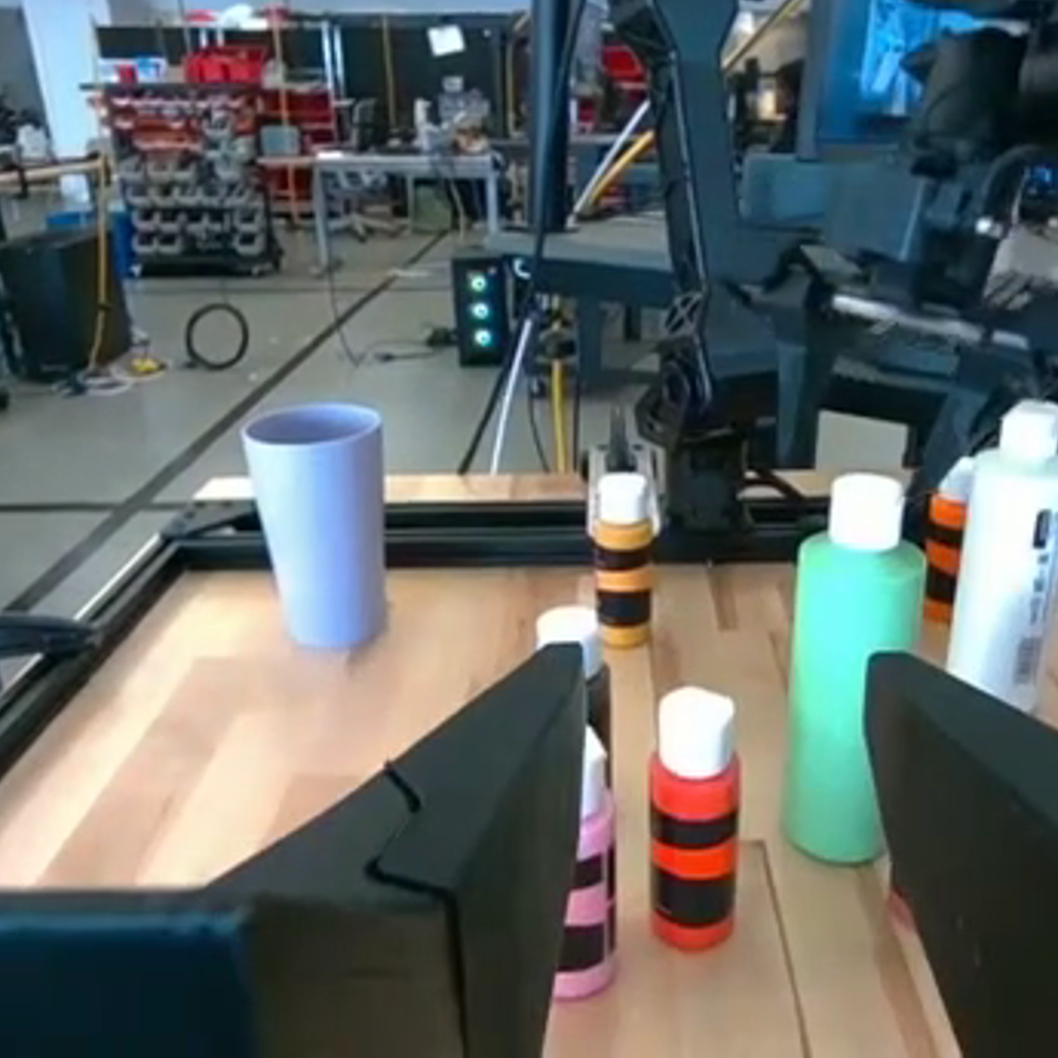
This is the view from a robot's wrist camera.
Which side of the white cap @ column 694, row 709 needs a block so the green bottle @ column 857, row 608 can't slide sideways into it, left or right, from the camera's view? right
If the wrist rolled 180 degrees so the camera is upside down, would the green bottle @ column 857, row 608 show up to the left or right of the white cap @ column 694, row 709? left
